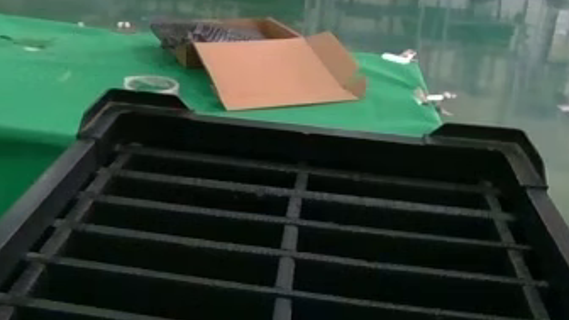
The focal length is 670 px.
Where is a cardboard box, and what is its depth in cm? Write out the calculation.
Location: (295, 70)
Edge pixels: (211, 77), (356, 65)
Size in pixels = sqrt((356 - 211)^2 + (77 - 65)^2) = 145 px
True size ≈ 26.5 cm
Distance from the camera = focal length * true size / size in pixels = 670 * 26.5 / 145 = 122.4 cm
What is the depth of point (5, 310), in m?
0.324
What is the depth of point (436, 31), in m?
4.906
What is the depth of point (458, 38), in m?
4.768
